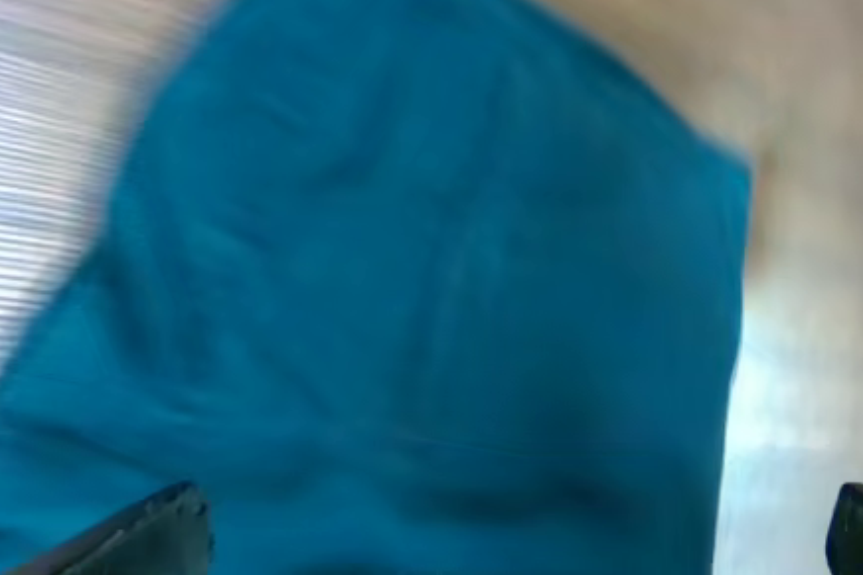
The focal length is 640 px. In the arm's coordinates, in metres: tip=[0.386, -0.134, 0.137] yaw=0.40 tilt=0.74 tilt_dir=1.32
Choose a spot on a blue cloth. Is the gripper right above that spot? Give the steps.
Blue cloth: pixel (386, 327)
Going straight down, the gripper lands at: (314, 423)
Offset right in the image ≈ 0.025 m
Offset up in the image ≈ 0.035 m
Image right, in the arm's axes = (cos(yaw), sin(yaw)) = (cos(0.40), sin(0.40)) = (0.921, 0.389)
Image up, in the arm's axes = (-sin(yaw), cos(yaw)) = (-0.389, 0.921)
Move = offset right × image right + offset up × image up = 0.025 × (0.921, 0.389) + 0.035 × (-0.389, 0.921) = (0.009, 0.042) m
New position = tip + move = (0.386, -0.134) + (0.009, 0.042) = (0.395, -0.092) m
Distance to move = √(0.009² + 0.042²) = 0.043 m
Lined up (within 0.02 m)? 0.043 ≥ 0.02, so no
